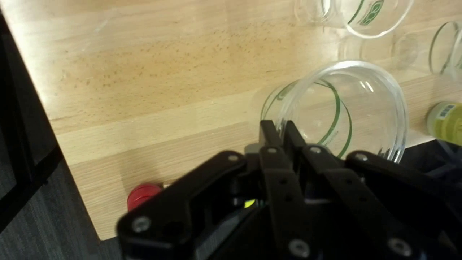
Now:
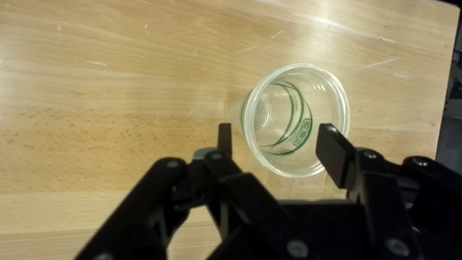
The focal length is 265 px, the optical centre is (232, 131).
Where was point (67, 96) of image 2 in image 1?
[167, 27]
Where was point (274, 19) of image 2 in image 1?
out of view
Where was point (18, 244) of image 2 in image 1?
[167, 148]
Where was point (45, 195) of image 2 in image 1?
[174, 110]
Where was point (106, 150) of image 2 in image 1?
[206, 65]
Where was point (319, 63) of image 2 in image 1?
out of view
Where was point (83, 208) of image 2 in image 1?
[201, 115]
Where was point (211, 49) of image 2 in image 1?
out of view
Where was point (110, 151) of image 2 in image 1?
[209, 66]
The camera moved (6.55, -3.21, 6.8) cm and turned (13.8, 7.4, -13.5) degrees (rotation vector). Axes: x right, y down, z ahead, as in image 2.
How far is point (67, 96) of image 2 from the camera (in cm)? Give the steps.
Match in image 1: (167, 27)
Lens distortion: small
With the camera's turn undone = (167, 27) rotated by (-13.8, -7.4, 13.5) degrees = (154, 77)
Shift in x = 154 - 67 = 87 px
Pixels from centre = 154 - 232 = -78 px
Depth = (focal length · move right - pixels from centre · move ahead) / shift = (265 · 6.55 - (-78) · 6.8) / 87 = (1735.75 - (-530.4)) / 87 = 2266.15 / 87 = 26.0 cm
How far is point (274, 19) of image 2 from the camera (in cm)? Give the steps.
Match in image 1: out of view, so can't triangulate
Depth ≈ 32.3 cm
